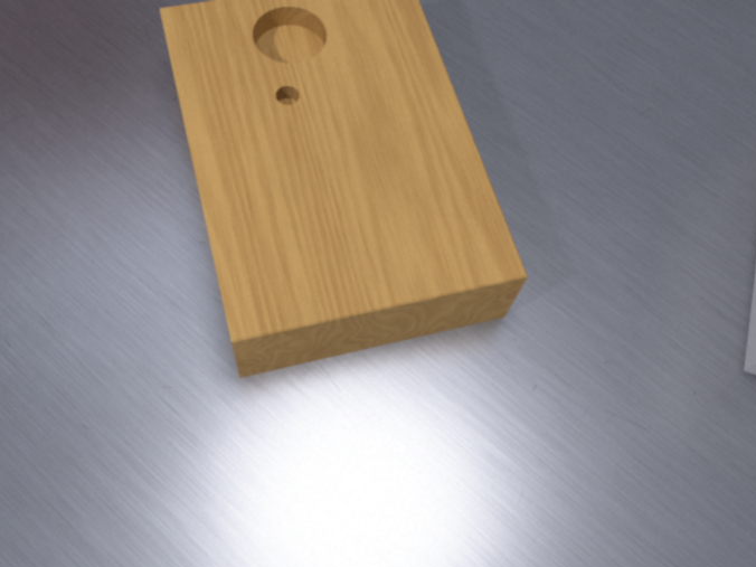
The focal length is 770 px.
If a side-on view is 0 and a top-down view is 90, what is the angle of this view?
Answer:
64 deg
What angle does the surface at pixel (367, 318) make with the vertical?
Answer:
1 deg
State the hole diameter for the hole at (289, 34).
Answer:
2.4 centimeters
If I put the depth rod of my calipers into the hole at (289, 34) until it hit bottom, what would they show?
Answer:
0.8 centimeters
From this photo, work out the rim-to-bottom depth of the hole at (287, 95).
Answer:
0.6 centimeters
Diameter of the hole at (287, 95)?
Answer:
0.7 centimeters
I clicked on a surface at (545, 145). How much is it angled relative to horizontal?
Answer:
0 deg
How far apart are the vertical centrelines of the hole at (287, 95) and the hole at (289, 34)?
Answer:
2.5 centimeters
